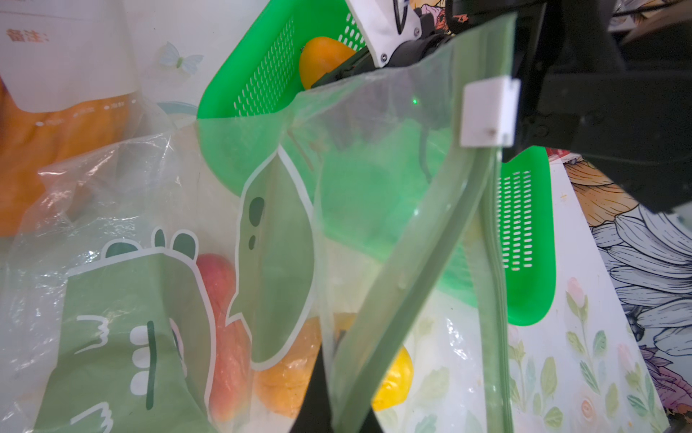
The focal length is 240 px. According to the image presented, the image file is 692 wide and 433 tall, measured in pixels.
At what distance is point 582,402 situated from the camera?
0.36 metres

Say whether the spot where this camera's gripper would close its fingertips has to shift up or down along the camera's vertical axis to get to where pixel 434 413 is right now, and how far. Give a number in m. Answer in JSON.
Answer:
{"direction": "down", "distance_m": 0.169}

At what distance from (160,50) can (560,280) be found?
679 millimetres

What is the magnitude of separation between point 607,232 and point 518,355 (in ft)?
1.30

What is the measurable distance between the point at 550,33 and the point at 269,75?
0.775 feet

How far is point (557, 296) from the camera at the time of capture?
16.12 inches

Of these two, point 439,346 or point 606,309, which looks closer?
point 439,346

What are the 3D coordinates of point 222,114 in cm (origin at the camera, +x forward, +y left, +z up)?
(21.4, 10.2, 7.8)

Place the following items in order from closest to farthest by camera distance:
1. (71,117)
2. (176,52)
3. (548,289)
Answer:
(71,117) < (548,289) < (176,52)

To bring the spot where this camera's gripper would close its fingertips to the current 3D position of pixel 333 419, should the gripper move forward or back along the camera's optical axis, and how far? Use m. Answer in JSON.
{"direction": "back", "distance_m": 0.036}

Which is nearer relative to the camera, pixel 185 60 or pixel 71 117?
pixel 71 117

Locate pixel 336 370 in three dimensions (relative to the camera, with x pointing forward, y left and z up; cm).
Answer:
(7.3, 0.1, -4.6)

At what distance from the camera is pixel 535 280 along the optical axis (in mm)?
272

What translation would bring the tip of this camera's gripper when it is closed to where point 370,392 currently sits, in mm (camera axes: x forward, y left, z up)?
(-29, -8, 4)

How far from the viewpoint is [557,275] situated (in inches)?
16.72

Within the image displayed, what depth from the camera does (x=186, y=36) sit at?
306 mm

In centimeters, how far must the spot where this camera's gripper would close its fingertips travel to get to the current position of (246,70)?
23.2

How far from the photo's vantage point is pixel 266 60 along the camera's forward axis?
0.818 feet

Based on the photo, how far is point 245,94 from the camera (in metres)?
0.23

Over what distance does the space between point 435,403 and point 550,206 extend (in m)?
0.27

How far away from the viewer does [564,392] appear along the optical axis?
35.5 centimetres

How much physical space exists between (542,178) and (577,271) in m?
0.25

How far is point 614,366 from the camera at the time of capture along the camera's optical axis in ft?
1.33

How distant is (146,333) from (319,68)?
30.5 cm

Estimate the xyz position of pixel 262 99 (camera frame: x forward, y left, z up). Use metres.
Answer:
(0.266, 0.084, 0.113)

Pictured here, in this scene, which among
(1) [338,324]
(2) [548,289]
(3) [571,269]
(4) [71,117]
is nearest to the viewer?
(1) [338,324]
